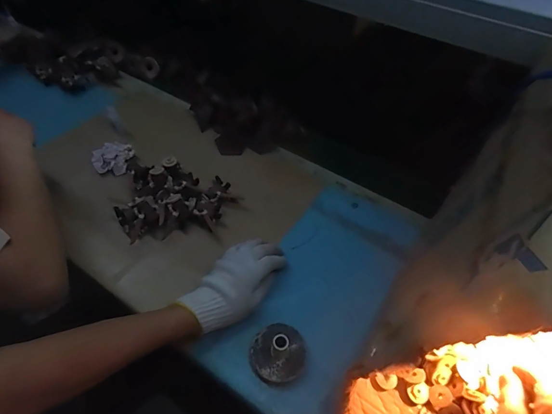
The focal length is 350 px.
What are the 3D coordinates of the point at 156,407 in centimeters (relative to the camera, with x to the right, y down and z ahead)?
(-21.5, 36.0, 63.4)

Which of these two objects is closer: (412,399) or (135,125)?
(412,399)

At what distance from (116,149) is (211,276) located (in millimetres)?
360

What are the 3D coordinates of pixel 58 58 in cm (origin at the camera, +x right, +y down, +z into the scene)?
(-53.0, -36.3, 86.1)

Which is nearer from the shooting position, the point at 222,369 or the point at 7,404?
the point at 7,404

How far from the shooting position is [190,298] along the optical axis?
0.512m

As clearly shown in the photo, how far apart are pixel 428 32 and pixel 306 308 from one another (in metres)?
0.446

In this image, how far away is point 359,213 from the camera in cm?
67.0

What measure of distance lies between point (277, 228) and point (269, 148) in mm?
217

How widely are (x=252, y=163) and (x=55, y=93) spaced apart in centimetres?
52.7

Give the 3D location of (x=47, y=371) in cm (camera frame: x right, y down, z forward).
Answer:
(-22.5, 16.3, 34.9)

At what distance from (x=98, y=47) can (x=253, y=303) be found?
0.770 m

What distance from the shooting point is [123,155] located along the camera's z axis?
70.2 centimetres

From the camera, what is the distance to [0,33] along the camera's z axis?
876mm

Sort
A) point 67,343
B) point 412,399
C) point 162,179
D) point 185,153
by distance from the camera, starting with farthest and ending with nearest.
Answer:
1. point 185,153
2. point 162,179
3. point 412,399
4. point 67,343

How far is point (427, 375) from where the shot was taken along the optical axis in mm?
462

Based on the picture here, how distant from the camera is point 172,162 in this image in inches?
25.67

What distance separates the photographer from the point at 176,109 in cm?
80.5

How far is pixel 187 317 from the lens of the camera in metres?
0.471

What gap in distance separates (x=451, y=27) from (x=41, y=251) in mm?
616

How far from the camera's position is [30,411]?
13.43 inches

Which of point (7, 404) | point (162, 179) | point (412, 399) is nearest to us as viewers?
point (7, 404)

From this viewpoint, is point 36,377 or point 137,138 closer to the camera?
point 36,377
